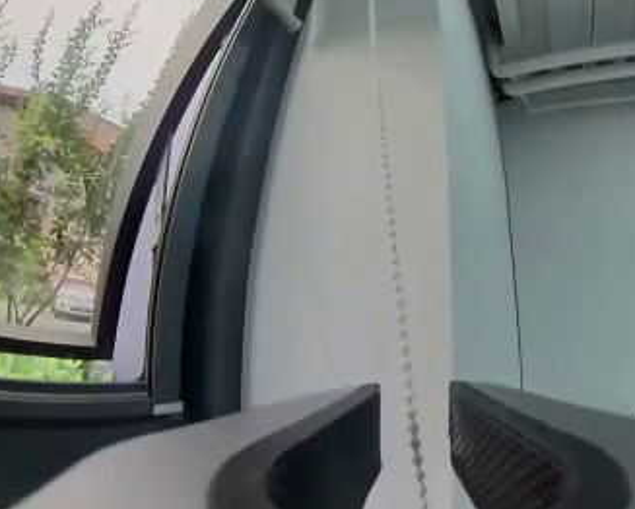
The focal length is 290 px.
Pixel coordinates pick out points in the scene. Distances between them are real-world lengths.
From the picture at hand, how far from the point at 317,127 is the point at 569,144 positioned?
6.162ft

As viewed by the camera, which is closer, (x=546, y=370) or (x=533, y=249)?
(x=546, y=370)

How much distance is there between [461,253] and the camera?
202 millimetres

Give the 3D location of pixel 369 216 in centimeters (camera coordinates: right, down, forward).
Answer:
(4.3, -3.2, 24.5)

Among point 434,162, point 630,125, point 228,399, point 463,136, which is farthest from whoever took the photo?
point 630,125

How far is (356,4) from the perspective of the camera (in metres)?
0.351

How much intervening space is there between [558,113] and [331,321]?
2.155 meters

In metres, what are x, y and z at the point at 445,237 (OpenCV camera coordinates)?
(0.090, -0.012, 0.194)

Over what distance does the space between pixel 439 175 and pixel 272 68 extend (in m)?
0.310

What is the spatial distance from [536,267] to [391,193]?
1.481 m

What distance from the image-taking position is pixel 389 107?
0.258 m

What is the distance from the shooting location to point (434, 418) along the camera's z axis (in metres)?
0.174

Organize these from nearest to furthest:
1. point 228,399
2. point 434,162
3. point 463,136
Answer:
point 434,162, point 463,136, point 228,399

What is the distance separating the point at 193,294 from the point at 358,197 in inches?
8.05

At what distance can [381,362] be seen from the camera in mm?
211

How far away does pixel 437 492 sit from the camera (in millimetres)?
161

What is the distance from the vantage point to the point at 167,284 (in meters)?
0.306

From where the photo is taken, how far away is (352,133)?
28.3cm

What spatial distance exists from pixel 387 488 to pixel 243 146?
1.201 ft

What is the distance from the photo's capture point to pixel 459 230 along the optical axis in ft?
0.672

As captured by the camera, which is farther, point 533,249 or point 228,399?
point 533,249

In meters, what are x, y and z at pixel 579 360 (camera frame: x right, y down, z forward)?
(1.182, 0.536, 0.965)

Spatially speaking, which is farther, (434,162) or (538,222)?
(538,222)
